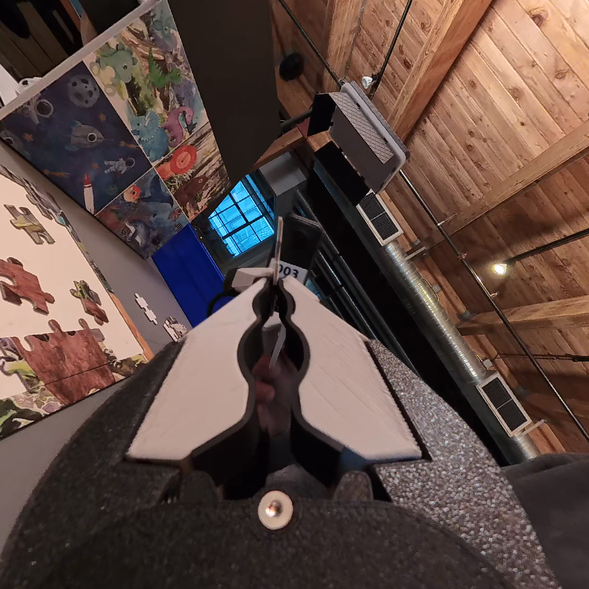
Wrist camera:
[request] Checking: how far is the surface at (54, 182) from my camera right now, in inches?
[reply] Roughly 14.1 in.
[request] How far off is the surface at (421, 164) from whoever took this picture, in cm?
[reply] That's 390.9 cm.
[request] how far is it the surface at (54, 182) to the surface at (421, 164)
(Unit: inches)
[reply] Estimated: 166.5 in.
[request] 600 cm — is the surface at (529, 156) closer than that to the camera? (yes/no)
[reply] yes
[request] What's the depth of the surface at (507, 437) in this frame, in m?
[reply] Approximately 3.753 m.
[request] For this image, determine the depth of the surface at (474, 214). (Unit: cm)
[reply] The surface at (474, 214) sits about 309.7 cm away.
